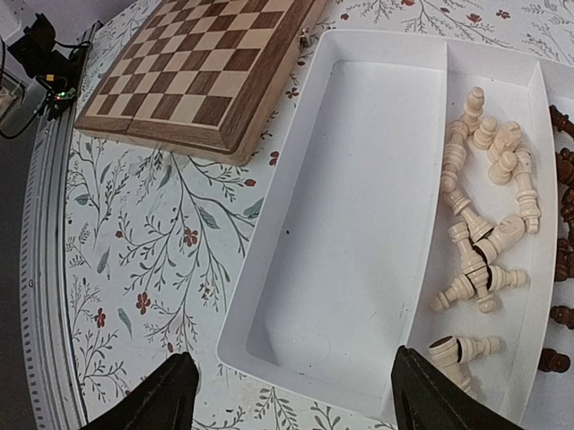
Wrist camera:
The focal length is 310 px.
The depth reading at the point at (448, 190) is 17.5 cm.
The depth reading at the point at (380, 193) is 20.5 cm.
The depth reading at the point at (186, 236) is 24.4 cm.
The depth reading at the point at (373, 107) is 22.9 cm.
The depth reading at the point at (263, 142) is 25.0 cm.
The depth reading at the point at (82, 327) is 25.1 cm.
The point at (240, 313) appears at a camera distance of 19.0 cm.
